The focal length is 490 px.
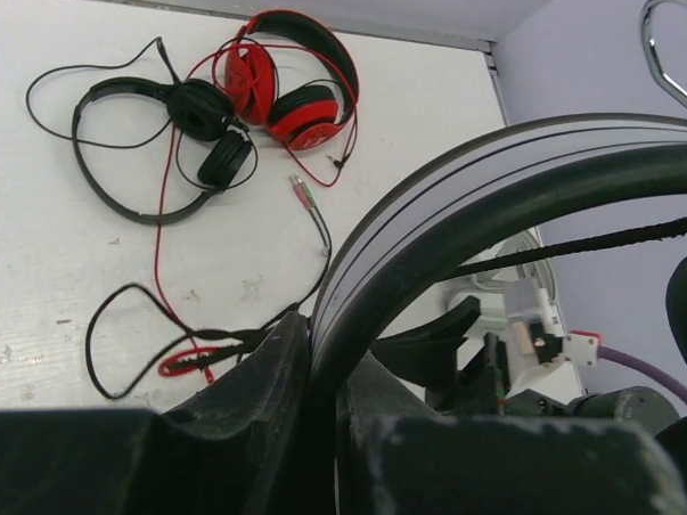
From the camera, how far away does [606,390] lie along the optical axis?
820mm

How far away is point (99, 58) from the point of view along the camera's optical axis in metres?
0.540

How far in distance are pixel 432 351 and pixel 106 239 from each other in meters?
0.342

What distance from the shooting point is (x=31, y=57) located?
50.5 cm

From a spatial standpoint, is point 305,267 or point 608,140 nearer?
point 608,140

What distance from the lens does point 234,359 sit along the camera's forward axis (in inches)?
21.16

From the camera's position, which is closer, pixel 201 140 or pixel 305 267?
pixel 201 140

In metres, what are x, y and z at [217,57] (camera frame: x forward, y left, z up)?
(0.570, 0.146, 0.231)

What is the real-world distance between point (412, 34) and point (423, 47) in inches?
1.02

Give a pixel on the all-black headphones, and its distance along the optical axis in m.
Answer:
(189, 119), 0.541 m

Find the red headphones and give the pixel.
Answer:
(292, 84)

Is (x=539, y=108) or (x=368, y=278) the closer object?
(x=368, y=278)

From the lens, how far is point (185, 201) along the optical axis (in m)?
0.550

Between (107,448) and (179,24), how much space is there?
666 mm

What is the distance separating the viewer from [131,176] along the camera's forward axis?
528mm

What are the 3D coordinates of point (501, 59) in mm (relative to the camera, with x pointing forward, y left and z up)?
(932, -298, 371)

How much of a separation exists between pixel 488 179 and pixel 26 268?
493 mm

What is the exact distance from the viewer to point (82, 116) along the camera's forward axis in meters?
0.517

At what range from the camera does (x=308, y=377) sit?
0.095 metres
